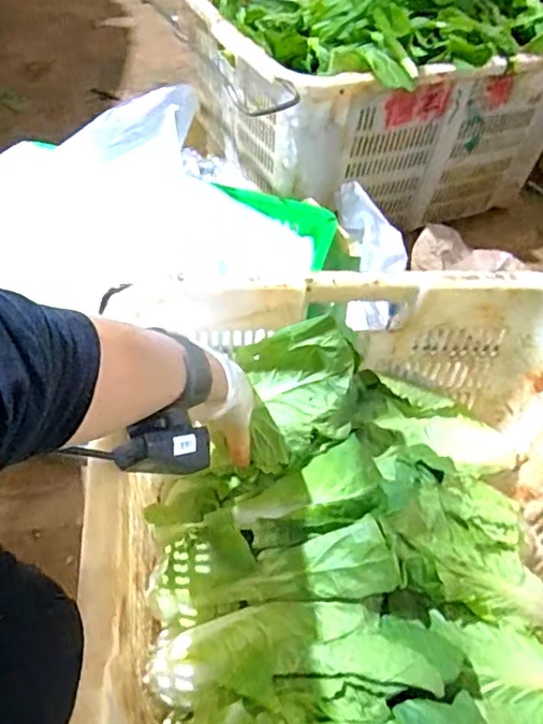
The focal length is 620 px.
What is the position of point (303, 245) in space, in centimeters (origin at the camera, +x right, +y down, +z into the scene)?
(5.2, -19.7, 103.6)

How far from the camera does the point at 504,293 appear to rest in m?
0.611

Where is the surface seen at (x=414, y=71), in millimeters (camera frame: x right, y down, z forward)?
(214, -437, 921)

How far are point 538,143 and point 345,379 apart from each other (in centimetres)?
92.4

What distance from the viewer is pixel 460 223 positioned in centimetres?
133.8

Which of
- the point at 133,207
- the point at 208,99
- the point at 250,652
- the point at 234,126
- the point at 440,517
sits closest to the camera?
the point at 250,652

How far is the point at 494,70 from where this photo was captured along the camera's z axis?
102.2 centimetres

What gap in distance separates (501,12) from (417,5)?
19.1cm

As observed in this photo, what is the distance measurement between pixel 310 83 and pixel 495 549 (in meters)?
0.665

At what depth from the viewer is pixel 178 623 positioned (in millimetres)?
574

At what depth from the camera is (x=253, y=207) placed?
3.371 ft

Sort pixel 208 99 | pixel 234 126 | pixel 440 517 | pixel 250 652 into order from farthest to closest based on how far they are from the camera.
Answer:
pixel 208 99, pixel 234 126, pixel 440 517, pixel 250 652

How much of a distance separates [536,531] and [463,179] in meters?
0.766

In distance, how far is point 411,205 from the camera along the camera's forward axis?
47.19 inches

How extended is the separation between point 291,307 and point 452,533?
0.255m

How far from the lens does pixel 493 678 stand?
0.566 m

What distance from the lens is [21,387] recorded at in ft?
0.873

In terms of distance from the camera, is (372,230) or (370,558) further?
(372,230)

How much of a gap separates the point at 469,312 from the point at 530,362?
0.315ft

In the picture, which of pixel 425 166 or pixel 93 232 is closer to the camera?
pixel 93 232

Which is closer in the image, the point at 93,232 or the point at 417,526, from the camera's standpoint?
the point at 417,526

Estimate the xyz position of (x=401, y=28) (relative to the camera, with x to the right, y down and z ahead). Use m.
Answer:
(0.196, -0.503, 0.920)

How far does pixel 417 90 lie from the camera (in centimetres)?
99.0
